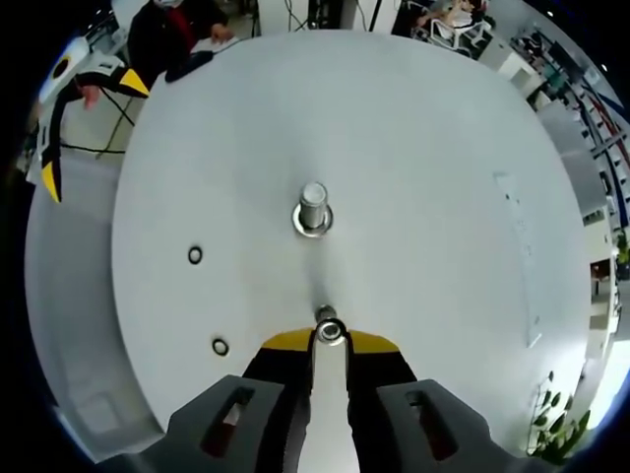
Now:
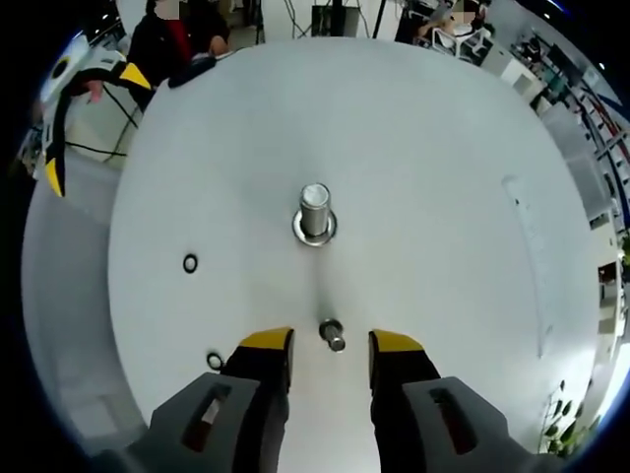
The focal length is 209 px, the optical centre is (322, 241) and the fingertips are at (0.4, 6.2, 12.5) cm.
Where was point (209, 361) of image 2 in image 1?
[214, 347]
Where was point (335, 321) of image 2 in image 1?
[329, 307]
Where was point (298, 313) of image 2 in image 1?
[295, 301]
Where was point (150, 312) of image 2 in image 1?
[156, 304]
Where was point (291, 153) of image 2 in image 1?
[289, 148]
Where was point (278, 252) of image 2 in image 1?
[276, 245]
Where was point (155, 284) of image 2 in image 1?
[160, 276]
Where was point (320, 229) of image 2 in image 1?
[317, 222]
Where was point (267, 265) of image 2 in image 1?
[267, 256]
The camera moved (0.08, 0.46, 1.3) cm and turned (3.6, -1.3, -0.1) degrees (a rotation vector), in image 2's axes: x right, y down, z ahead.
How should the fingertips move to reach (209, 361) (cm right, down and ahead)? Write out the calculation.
Same point in image 1: (214, 347)
Lens distortion: too large to triangulate
Depth ≈ 14.7 cm
Right of the camera ≈ -10.3 cm
Down from the camera ≈ 11.0 cm
From the fingertips = (right, down, depth) - fingertips = (-10.3, 11.0, 14.7) - (0.4, 6.2, 12.5) = (-10.7, 4.8, 2.2) cm
Between the fingers? no
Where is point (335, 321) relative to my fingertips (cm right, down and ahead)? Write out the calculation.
Same point in image 1: (329, 307)
Lens distortion: small
Without the rotation = (329, 307) rotated by (-3.6, 1.3, 0.1) degrees = (334, 322)
Disparity in x = 334 - 335 = -1 px, too small to triangulate
Depth ≈ 16.2 cm
Right of the camera ≈ 1.1 cm
Down from the camera ≈ 6.6 cm
From the fingertips = (right, down, depth) - fingertips = (1.1, 6.6, 16.2) - (0.4, 6.2, 12.5) = (0.7, 0.4, 3.7) cm
Between the fingers? no
